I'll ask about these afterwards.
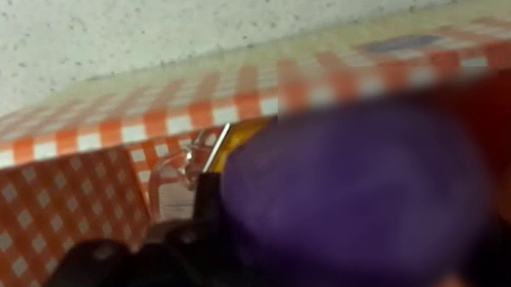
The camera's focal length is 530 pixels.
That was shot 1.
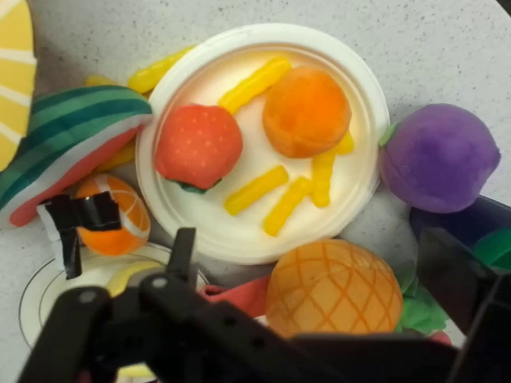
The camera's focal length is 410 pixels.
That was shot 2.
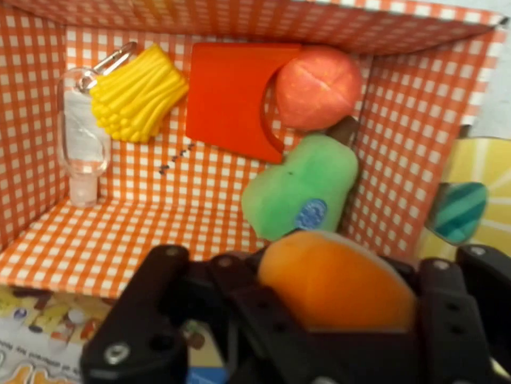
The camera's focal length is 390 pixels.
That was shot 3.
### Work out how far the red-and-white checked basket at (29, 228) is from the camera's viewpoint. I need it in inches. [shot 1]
about 6.7 inches

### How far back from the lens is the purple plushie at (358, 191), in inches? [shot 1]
about 5.1 inches

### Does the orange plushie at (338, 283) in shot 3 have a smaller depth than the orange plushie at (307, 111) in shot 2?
yes

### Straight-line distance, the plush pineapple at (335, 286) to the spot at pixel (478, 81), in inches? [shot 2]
about 7.2 inches

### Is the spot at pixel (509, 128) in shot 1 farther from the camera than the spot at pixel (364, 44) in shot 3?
no

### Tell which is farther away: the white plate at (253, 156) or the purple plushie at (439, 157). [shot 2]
the white plate

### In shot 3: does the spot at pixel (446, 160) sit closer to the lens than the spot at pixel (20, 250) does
yes

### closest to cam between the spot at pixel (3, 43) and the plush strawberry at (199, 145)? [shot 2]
the spot at pixel (3, 43)

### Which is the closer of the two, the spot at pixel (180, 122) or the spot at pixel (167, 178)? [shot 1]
the spot at pixel (180, 122)

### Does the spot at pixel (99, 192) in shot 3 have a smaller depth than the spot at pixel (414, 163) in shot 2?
no

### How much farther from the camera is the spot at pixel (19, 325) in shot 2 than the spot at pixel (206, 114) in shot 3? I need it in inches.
3.5 inches

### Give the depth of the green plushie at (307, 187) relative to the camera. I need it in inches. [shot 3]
about 9.6 inches

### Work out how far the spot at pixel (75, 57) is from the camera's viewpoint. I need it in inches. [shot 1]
about 8.5 inches

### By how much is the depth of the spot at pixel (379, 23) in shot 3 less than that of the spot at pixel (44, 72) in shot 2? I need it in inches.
2.4 inches

